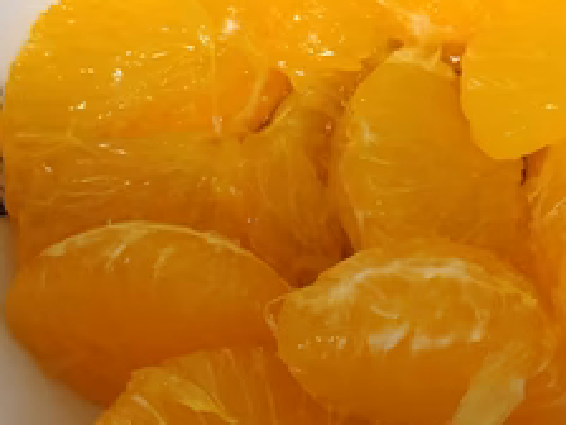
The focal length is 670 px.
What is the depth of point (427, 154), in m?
0.137
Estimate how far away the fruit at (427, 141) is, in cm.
15.2
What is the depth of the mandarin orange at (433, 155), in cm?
15.2
